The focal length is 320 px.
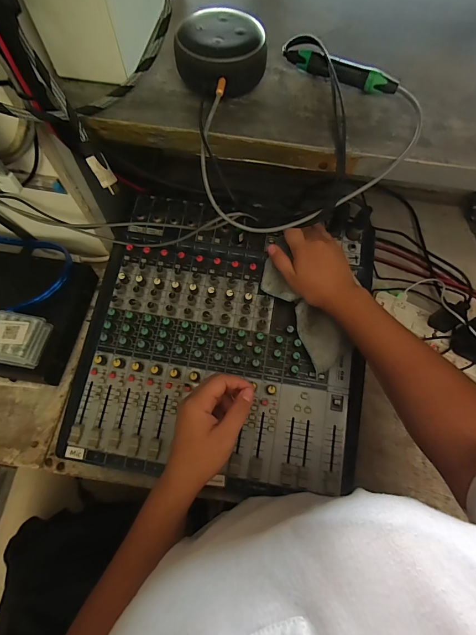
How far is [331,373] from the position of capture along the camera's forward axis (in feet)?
1.359

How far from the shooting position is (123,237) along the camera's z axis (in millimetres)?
466

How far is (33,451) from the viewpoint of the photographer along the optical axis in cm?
43.0

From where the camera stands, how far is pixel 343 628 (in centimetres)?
14.6

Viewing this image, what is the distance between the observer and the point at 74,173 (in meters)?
0.408

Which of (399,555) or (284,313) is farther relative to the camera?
(284,313)

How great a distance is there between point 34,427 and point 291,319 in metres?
0.381

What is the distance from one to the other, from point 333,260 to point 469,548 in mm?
282

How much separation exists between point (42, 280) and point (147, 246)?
0.187 metres

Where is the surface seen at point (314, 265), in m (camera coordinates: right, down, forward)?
(0.091, -0.062, 0.379)

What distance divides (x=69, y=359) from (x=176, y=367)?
0.179 meters

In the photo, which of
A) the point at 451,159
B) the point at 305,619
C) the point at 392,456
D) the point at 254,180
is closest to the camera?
the point at 305,619

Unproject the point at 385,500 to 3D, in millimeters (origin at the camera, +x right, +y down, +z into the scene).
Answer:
(90, 112, 194)

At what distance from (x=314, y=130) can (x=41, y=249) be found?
46.6 cm

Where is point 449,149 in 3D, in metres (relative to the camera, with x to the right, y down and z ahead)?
(0.214, -0.170, 0.321)

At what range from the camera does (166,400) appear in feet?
1.341

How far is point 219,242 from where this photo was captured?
1.495 ft

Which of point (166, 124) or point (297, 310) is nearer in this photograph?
point (166, 124)

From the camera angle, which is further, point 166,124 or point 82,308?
point 82,308

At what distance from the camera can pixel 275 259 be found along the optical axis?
1.328 feet

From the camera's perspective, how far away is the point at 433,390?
0.299 metres

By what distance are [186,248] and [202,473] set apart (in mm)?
301

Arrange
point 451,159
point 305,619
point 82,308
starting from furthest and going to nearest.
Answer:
point 82,308 > point 451,159 > point 305,619
